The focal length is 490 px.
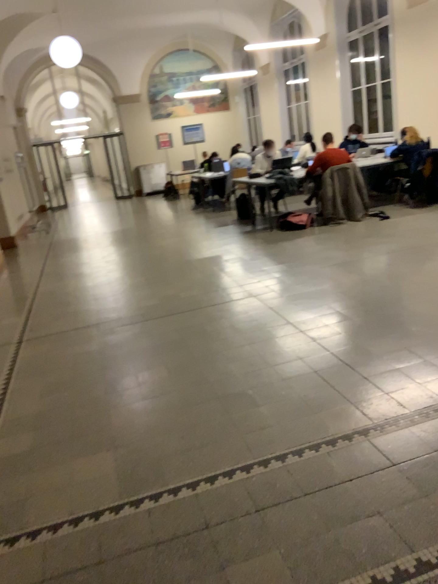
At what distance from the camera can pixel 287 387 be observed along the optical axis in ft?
8.98

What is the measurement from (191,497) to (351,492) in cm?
63

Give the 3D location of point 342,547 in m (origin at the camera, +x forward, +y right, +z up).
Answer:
(1.65, 0.42, -0.88)

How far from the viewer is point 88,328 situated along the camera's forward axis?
4.17m

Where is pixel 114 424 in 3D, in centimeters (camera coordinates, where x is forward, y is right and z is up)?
(261, -56, -74)

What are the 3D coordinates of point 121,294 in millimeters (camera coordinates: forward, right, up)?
(4996, -992, -89)

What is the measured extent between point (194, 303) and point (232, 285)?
20.4 inches

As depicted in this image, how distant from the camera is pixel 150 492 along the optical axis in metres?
2.04

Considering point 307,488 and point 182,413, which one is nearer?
point 307,488

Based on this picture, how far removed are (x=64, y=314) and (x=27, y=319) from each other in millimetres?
357

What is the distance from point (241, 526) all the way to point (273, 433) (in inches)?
23.3

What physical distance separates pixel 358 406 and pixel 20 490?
1.63 meters

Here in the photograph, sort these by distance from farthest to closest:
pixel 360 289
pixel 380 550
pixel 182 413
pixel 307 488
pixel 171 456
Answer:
1. pixel 360 289
2. pixel 182 413
3. pixel 171 456
4. pixel 307 488
5. pixel 380 550

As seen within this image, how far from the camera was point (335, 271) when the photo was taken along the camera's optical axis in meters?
4.71

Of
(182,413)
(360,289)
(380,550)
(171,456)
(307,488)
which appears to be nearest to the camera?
(380,550)

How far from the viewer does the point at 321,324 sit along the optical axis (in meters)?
3.54

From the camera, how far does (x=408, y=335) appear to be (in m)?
3.14

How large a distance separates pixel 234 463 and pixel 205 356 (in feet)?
4.01

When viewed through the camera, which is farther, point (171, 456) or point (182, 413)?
point (182, 413)

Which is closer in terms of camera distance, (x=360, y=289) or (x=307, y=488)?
(x=307, y=488)

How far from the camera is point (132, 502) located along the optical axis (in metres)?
2.00

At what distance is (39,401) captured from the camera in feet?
9.87

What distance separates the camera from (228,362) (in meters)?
3.17
